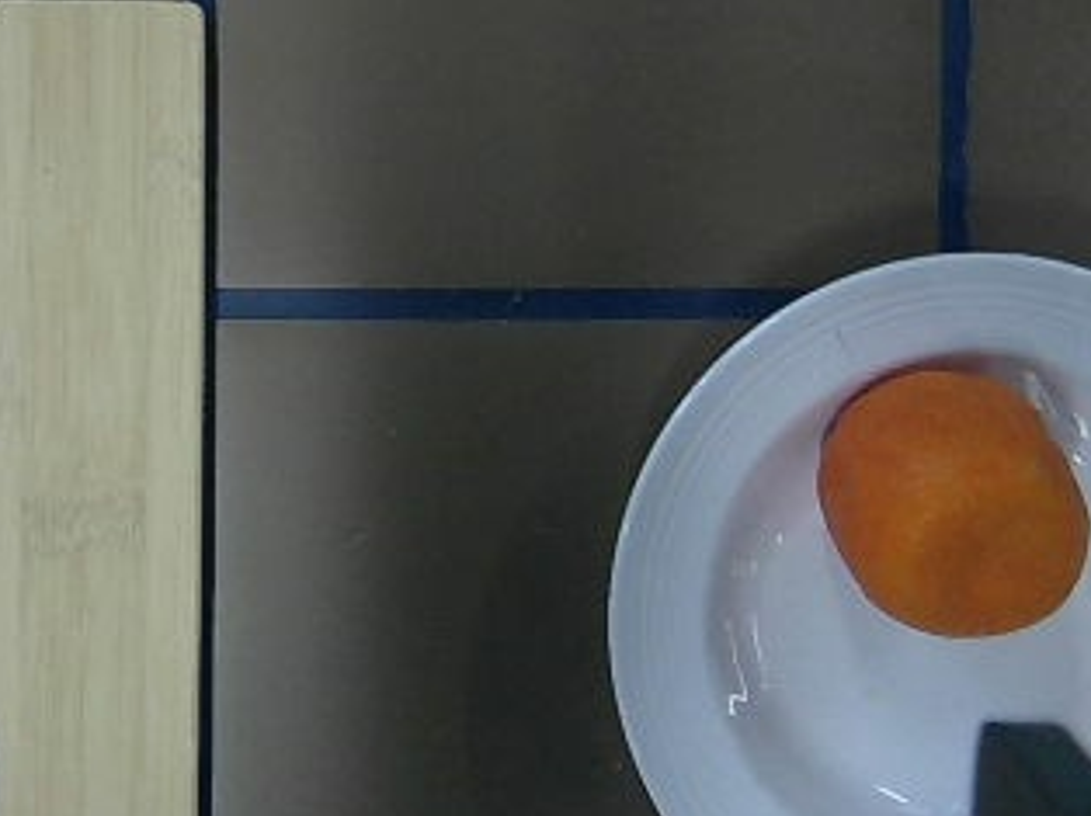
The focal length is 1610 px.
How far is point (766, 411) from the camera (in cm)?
48.6
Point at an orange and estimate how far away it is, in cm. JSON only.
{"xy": [957, 515], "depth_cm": 44.1}
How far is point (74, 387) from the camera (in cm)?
50.2
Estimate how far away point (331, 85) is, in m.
0.510
